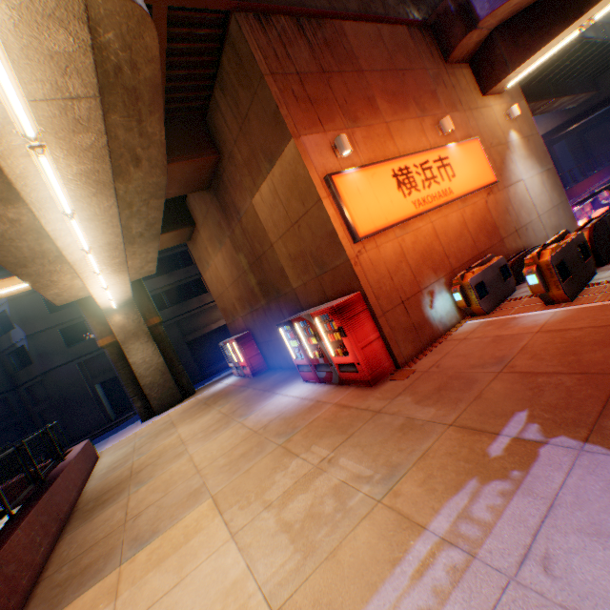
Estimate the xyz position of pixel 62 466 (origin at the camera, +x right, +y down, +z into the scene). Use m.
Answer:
(-7.44, 4.95, 9.35)

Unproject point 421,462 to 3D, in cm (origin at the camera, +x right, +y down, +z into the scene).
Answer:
(147, 199, 385)

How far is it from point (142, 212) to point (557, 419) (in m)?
10.4

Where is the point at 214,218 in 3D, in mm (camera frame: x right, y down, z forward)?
(-3671, -3515, 12430)

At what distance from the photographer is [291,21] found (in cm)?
749

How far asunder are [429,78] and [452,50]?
1.47 meters

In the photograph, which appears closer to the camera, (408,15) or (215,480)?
(215,480)

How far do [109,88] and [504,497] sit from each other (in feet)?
27.3

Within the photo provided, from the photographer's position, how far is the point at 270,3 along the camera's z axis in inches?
291

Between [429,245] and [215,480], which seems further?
[429,245]

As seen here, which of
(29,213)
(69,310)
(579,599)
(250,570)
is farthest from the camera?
(69,310)

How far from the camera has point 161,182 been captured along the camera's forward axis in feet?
26.5

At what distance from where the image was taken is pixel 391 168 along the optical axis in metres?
7.91

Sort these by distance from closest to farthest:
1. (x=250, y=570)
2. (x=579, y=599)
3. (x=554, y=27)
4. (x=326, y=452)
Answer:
1. (x=579, y=599)
2. (x=250, y=570)
3. (x=326, y=452)
4. (x=554, y=27)

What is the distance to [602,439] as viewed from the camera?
3.00 meters

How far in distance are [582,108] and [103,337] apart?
151ft

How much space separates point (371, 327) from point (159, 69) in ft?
21.9

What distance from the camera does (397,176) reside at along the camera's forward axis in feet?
26.1

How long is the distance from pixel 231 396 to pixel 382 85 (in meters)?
12.0

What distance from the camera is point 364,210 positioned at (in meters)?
7.21

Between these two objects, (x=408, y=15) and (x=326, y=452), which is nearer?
(x=326, y=452)

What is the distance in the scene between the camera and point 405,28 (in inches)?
383

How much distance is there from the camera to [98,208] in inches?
264
